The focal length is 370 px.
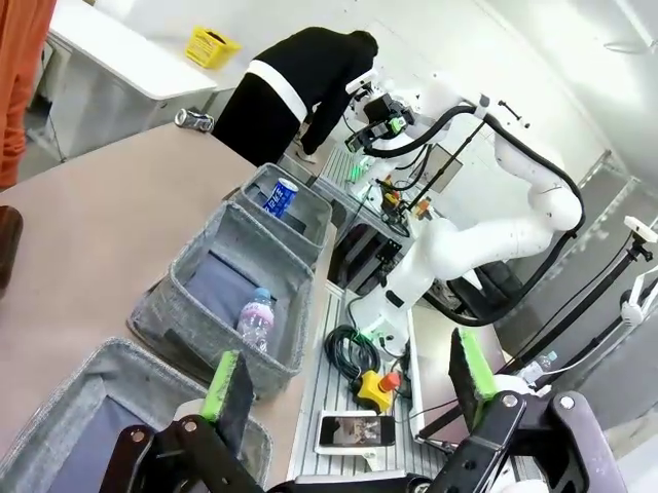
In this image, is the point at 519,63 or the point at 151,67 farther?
the point at 519,63

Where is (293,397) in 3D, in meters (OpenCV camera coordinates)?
(-0.056, 0.228, 0.551)

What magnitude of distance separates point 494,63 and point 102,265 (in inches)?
127.90

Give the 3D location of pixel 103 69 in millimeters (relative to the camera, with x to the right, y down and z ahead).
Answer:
(-757, -613, 982)

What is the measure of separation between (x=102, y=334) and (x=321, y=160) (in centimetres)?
187.5

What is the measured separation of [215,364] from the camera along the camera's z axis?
1.469 ft

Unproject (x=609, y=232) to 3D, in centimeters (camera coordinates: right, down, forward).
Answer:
(232.1, -16.2, 247.8)

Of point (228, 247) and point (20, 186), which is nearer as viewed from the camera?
point (20, 186)

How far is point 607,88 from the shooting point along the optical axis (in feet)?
6.535

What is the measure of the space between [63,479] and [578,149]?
385.4 centimetres

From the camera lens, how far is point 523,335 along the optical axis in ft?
9.368

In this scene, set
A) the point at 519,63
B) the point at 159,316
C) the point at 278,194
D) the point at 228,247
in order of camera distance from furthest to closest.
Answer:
1. the point at 519,63
2. the point at 278,194
3. the point at 228,247
4. the point at 159,316

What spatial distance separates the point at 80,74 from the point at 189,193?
4.980 feet

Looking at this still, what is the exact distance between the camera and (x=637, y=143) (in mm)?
2102

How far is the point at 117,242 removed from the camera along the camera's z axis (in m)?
0.545

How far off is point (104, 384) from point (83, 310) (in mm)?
118

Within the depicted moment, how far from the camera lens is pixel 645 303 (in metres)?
1.070

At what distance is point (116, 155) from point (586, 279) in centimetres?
316.1

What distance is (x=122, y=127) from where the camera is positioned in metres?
2.127

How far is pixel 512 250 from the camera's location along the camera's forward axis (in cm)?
81.0

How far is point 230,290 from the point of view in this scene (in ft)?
2.075

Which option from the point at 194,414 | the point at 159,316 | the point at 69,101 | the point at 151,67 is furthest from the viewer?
the point at 69,101
